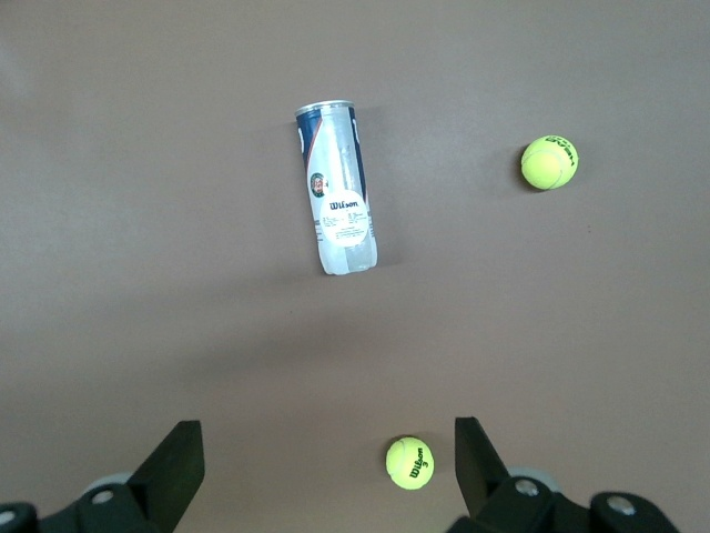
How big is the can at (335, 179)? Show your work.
Physical span ≈ 20.9 cm
Edge pixels: (323, 101), (351, 272)
Apparent span = √((351 - 323)² + (272 - 101)²) = 173 px
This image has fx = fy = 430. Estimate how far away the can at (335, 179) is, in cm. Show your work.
Depth = focal length · physical span / apparent span = 430 · 20.9 / 173 = 51.9 cm
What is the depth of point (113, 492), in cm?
10.6
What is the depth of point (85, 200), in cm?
60.6
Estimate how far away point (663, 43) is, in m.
0.55
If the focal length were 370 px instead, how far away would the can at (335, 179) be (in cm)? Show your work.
Depth = focal length · physical span / apparent span = 370 · 20.9 / 173 = 44.7 cm
